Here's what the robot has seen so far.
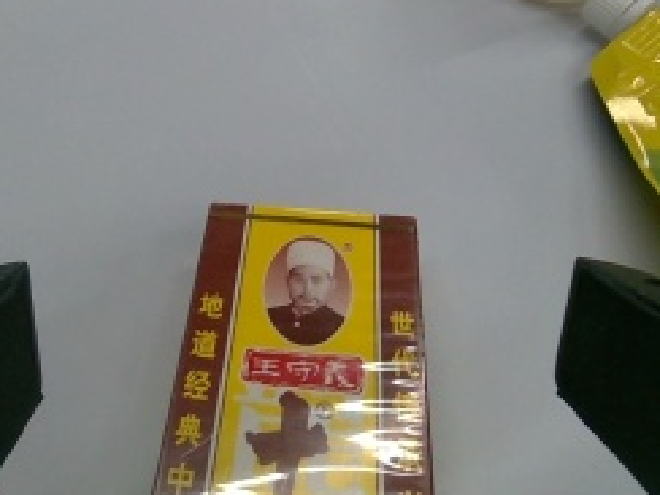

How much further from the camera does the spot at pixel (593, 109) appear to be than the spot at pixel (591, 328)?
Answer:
14.8 cm
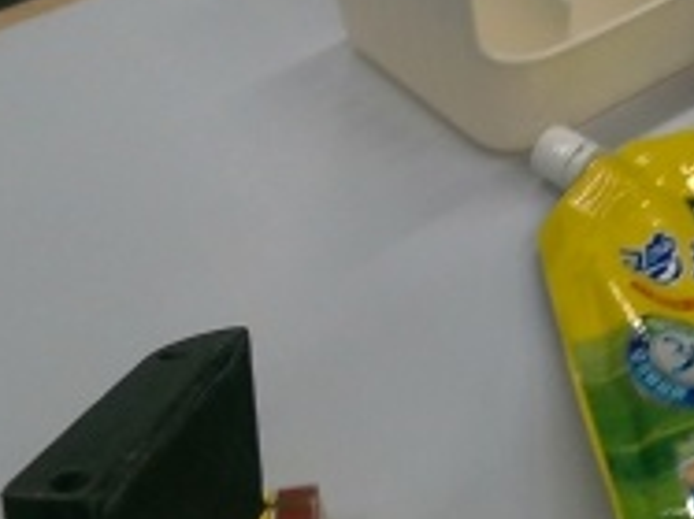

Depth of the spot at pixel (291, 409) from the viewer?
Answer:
25.1 cm
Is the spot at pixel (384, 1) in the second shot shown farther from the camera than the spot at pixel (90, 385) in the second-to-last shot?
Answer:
yes
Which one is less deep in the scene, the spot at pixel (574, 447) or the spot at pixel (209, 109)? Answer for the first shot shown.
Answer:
the spot at pixel (574, 447)
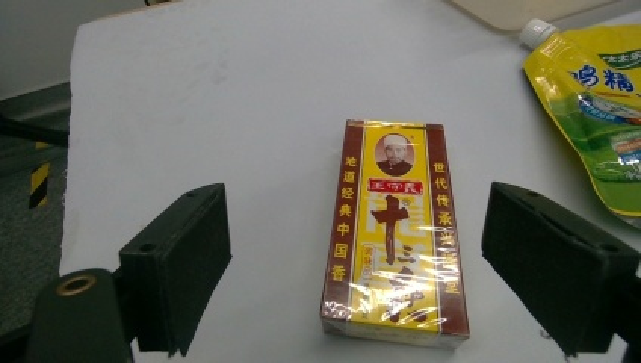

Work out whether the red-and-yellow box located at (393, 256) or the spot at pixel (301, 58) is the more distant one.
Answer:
the spot at pixel (301, 58)
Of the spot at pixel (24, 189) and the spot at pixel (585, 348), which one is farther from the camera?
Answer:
the spot at pixel (24, 189)
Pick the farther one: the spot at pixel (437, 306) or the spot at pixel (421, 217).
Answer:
the spot at pixel (421, 217)
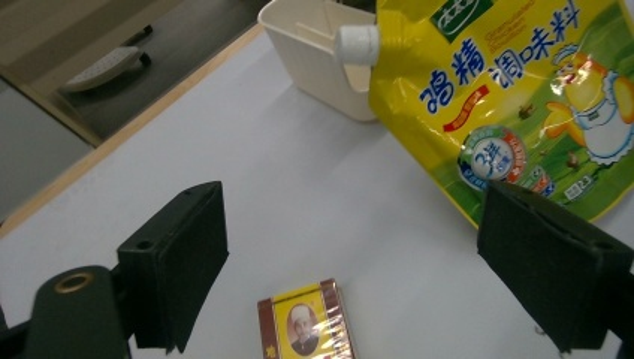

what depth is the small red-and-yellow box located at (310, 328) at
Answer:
21.5 cm
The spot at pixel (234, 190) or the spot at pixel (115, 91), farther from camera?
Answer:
the spot at pixel (115, 91)
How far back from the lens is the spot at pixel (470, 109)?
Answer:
19.6 cm
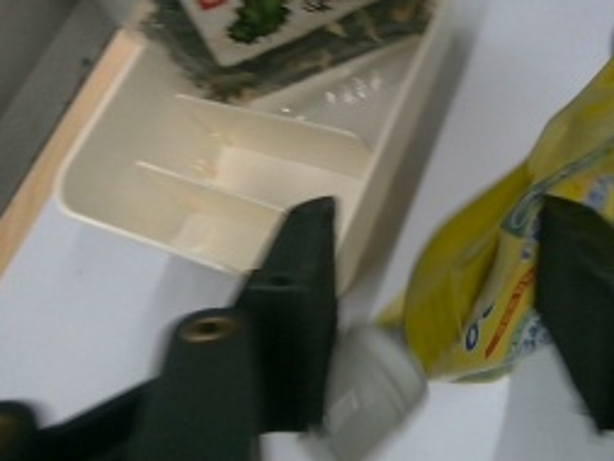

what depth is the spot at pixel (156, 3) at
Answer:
25.3 cm
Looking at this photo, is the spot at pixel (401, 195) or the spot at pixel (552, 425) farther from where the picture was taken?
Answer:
the spot at pixel (401, 195)
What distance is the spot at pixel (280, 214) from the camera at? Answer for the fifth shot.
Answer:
27.3 cm
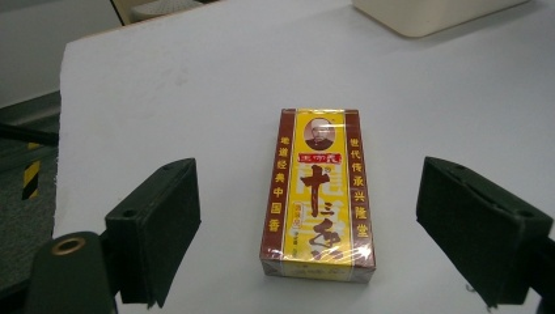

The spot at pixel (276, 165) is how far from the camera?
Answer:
18.5 cm
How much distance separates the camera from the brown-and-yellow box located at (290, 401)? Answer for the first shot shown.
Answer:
13.4 cm
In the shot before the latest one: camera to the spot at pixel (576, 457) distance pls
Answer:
22.7 cm
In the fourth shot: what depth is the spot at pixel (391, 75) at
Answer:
18.6 cm
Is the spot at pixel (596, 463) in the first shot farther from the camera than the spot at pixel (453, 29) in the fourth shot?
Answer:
no
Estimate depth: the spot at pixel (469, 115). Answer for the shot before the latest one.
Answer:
31.1 cm
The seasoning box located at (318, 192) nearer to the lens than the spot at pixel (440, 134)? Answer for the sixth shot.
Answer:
yes
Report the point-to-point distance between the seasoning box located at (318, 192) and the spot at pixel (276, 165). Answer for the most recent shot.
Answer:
3.4 cm
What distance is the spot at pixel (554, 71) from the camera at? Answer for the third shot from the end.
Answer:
19.9 cm
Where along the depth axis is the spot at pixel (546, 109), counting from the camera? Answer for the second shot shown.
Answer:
30.0 cm
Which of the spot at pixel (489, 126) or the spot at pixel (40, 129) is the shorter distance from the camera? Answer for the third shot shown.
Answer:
the spot at pixel (489, 126)
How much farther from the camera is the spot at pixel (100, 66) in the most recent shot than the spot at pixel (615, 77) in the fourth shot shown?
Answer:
13.6 cm
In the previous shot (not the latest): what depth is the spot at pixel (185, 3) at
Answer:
25.4 cm
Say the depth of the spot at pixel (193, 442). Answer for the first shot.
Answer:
12.5 cm
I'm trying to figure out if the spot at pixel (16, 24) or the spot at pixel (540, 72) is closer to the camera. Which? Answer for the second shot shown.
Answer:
the spot at pixel (540, 72)
